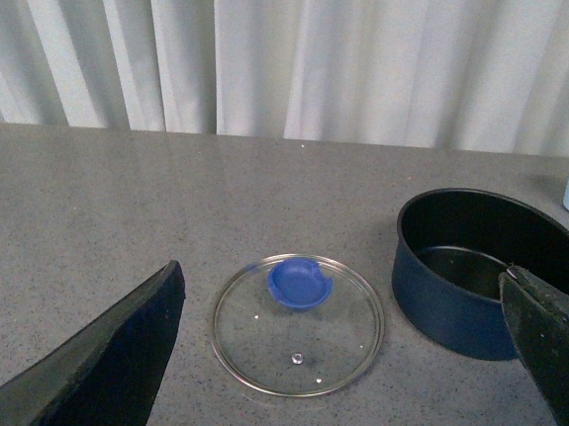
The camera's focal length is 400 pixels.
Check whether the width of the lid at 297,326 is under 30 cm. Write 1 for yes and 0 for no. 1
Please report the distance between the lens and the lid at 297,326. Estimated at 379 mm.
